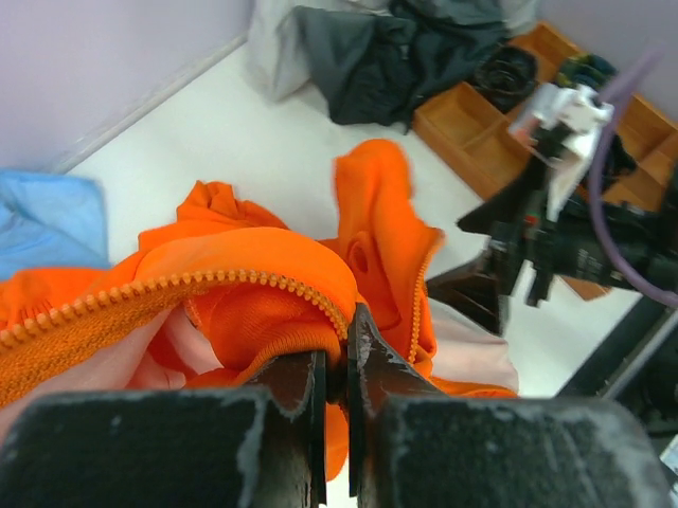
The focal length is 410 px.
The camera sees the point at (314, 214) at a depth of 23.1 inches.
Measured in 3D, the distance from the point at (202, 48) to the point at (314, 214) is 12.8 inches.
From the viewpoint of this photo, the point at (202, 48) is 25.2 inches away.
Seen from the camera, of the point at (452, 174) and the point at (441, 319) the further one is the point at (452, 174).
